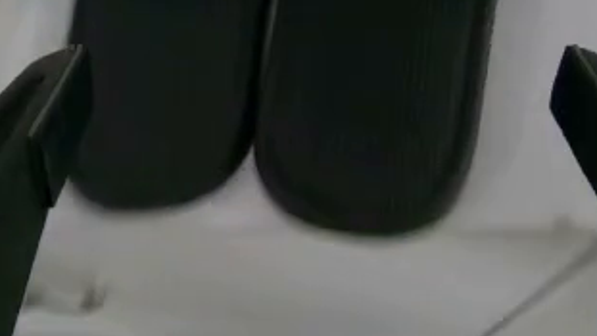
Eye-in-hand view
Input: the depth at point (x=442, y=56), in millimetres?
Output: about 235mm
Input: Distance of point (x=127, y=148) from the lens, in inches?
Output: about 9.7in
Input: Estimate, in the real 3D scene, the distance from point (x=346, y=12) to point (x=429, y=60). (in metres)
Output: about 0.038m
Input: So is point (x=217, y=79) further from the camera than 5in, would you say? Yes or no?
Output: yes
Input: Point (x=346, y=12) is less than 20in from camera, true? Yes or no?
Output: yes
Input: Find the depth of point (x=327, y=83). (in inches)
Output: about 9.4in
